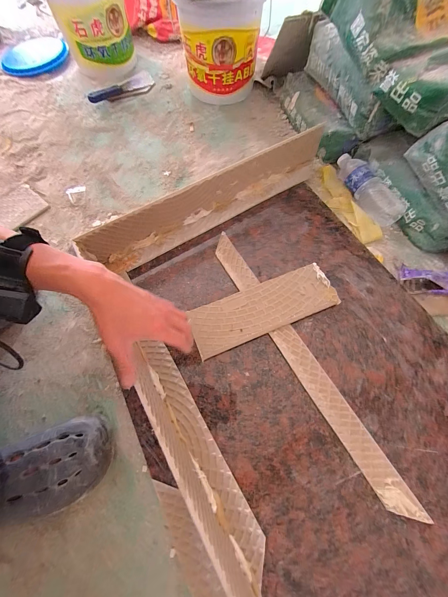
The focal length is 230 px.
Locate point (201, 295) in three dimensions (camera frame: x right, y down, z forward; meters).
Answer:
(-0.048, -0.007, 0.502)

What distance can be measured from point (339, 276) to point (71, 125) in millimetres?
935

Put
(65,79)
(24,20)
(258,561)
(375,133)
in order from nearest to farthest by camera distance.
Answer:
(258,561) < (375,133) < (65,79) < (24,20)

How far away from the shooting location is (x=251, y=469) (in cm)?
37.9

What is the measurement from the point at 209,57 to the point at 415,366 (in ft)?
3.12

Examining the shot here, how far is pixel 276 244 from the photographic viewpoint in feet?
1.81

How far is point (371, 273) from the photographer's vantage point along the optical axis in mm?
509

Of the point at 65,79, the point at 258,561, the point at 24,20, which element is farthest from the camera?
the point at 24,20

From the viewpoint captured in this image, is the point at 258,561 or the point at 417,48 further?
the point at 417,48

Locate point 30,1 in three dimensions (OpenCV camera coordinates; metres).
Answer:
(-0.939, -1.439, 1.133)

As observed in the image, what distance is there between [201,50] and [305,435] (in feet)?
3.29

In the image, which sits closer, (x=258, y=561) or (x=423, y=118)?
(x=258, y=561)

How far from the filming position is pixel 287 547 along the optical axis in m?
0.34

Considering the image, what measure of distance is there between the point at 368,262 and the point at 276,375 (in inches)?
12.88

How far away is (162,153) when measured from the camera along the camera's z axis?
0.70 meters

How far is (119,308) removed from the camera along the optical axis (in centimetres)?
29.3

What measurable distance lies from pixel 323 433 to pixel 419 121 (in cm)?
60.3

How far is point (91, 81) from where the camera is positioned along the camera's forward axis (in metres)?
0.88

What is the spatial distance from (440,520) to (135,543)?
1.511 feet

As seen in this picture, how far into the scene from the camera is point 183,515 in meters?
0.35

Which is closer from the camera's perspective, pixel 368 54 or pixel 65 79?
pixel 368 54

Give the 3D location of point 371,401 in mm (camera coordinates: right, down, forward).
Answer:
(261, 182, 414)

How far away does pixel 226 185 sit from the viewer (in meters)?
0.54
